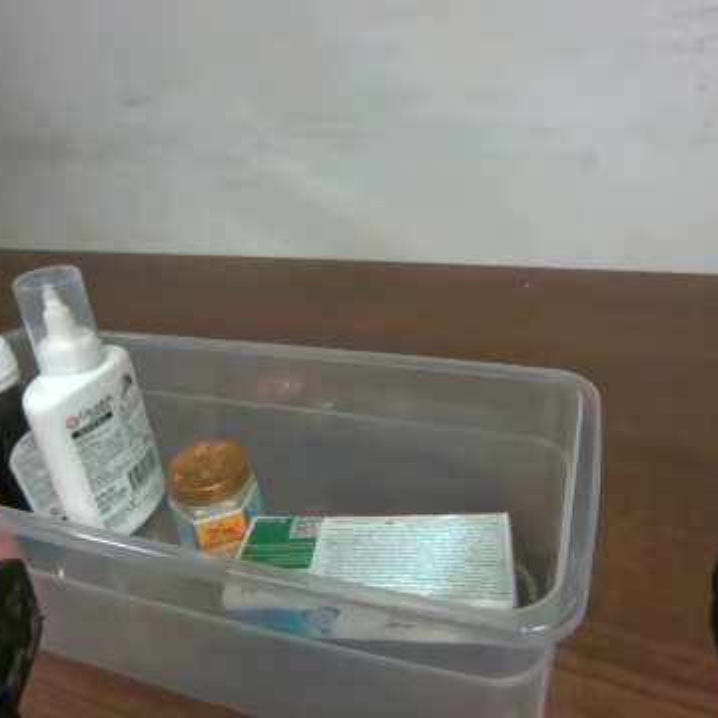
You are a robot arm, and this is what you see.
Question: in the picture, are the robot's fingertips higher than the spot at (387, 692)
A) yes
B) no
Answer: A

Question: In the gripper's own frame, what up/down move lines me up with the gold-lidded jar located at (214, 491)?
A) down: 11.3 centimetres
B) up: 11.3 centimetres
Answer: A

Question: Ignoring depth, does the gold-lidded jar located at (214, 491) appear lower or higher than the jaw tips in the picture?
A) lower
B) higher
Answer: B

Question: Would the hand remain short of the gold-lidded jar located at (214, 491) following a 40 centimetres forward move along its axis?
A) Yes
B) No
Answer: B

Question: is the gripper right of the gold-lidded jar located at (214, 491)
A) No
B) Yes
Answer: B

